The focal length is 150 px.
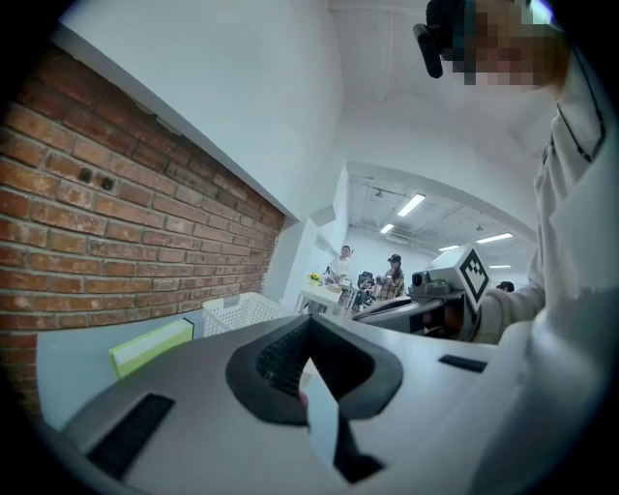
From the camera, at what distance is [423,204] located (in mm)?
3067

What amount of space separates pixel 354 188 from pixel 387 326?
3.792 metres

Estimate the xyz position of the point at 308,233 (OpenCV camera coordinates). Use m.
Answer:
(-0.001, -0.096, 1.268)

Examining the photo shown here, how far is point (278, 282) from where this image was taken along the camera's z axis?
116.1 centimetres

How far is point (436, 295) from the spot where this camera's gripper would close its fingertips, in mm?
158

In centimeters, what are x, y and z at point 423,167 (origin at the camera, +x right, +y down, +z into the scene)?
(107.1, -71.7, 106.6)

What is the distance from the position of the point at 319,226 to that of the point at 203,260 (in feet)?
3.739

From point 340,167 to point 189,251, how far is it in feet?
4.044

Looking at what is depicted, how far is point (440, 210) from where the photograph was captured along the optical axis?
9.772 feet

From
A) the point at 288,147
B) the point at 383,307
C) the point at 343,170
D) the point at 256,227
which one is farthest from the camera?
the point at 343,170

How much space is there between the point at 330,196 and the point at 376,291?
13.282 ft

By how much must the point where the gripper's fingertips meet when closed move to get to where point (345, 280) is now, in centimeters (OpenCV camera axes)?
(93.1, 85.7, 342.9)

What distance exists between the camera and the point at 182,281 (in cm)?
49.8

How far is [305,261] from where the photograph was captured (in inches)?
55.26

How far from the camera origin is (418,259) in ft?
16.840

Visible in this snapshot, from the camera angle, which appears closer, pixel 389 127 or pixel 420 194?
pixel 389 127

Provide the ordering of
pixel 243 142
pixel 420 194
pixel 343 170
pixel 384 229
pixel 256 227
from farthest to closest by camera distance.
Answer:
pixel 384 229
pixel 420 194
pixel 343 170
pixel 256 227
pixel 243 142

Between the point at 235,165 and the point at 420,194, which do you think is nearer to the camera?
the point at 235,165

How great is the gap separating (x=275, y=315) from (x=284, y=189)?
2.188ft

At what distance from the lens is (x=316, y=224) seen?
4.653 feet

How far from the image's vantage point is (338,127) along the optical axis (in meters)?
1.330

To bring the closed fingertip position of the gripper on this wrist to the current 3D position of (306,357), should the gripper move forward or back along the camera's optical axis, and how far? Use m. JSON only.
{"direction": "back", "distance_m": 0.020}

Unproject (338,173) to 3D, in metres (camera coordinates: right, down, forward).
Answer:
(0.254, -0.605, 1.162)

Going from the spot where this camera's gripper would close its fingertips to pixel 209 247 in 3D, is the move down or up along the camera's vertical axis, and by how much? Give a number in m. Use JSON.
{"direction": "up", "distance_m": 0.042}

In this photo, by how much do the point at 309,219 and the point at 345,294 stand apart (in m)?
3.208

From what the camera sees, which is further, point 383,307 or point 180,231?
point 180,231

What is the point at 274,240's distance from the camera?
3.777ft
